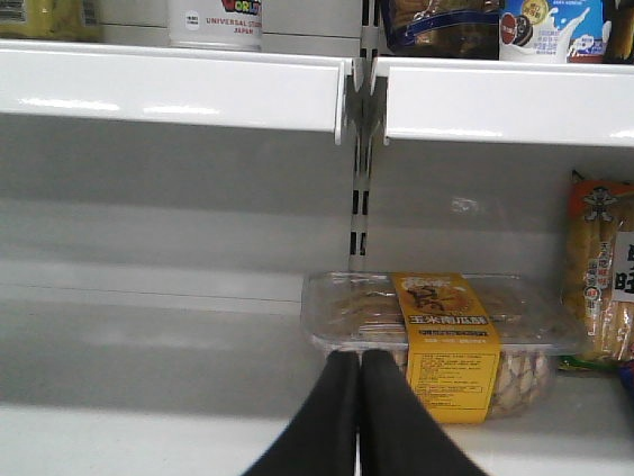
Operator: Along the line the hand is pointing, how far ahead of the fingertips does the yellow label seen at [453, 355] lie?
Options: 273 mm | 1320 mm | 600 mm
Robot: 273 mm
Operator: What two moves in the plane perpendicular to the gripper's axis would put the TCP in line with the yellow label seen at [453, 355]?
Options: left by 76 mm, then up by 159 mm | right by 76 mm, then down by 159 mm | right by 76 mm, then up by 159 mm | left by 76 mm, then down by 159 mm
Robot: right by 76 mm, then down by 159 mm
